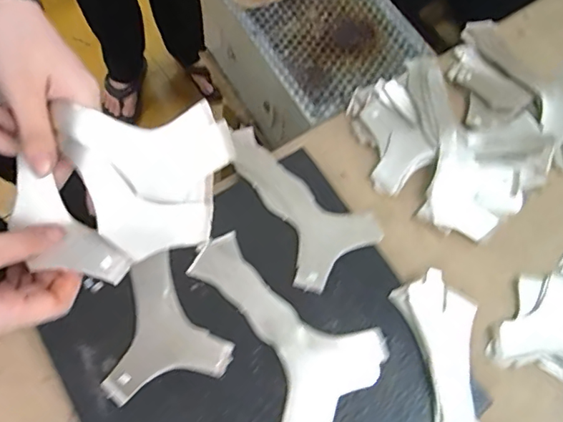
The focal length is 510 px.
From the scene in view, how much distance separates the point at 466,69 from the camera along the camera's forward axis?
586 millimetres

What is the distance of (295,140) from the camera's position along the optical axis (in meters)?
0.597

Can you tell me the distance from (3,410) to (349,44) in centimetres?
54.5

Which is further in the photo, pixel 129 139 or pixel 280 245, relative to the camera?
pixel 280 245

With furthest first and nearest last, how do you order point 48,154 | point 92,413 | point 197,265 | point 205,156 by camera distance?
point 197,265 → point 92,413 → point 205,156 → point 48,154

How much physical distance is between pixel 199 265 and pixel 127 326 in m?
0.081

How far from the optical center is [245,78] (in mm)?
719

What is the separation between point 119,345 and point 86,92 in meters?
0.222

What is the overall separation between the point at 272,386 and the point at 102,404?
0.139 metres

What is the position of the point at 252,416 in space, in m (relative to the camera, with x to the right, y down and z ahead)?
(-0.024, 0.170, 0.423)

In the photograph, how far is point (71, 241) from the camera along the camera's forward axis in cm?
34.1

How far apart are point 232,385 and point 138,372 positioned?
0.080 m

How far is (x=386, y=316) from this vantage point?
1.496 ft

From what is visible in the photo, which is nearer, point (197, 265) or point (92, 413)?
point (92, 413)

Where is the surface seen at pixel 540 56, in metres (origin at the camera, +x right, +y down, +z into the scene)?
(0.315, -0.188, 0.610)

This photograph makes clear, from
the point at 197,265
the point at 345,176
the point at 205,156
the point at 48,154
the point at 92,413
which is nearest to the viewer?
the point at 48,154

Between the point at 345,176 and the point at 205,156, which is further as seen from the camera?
the point at 345,176

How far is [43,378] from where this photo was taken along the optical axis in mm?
448

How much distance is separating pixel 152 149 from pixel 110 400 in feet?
0.699

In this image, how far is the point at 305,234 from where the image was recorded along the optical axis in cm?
48.9

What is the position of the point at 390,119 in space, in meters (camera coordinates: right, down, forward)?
(0.120, -0.101, 0.554)

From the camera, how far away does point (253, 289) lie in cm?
46.4

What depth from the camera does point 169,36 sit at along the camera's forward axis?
1.339 meters
